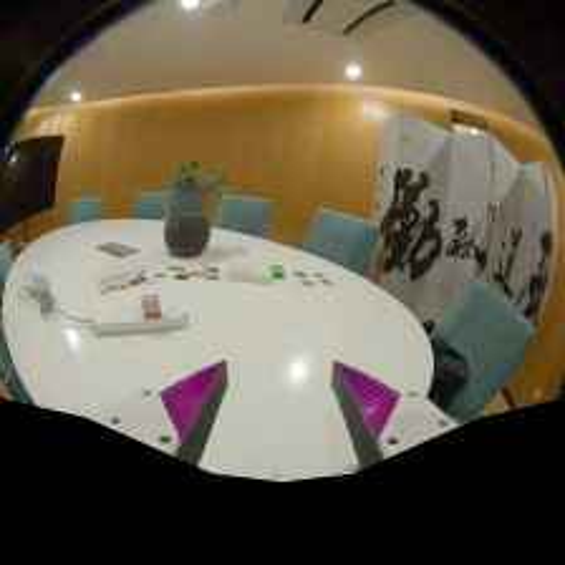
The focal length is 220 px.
Compare the depth of the white oval table at x=278, y=341 and the grey pot at x=192, y=218. Which is farther? Answer: grey pot
Which is farther out, the surface at x=162, y=235 or the surface at x=319, y=250? Answer: surface at x=319, y=250
Estimate the true distance between the white oval table at x=278, y=341 and the surface at x=407, y=139. I need it in millimetres. Just the number. Answer: 1477
Depth to the surface at x=341, y=137, please. I need it in millimetres. Just the number. Answer: 2226
How far away does the surface at x=407, y=139 sit from the point where this was shot, in millimetres? Just the number. Answer: 1050
Let me know the depth of the surface at x=177, y=190. I need it in millimetres. Just the number. Answer: 694
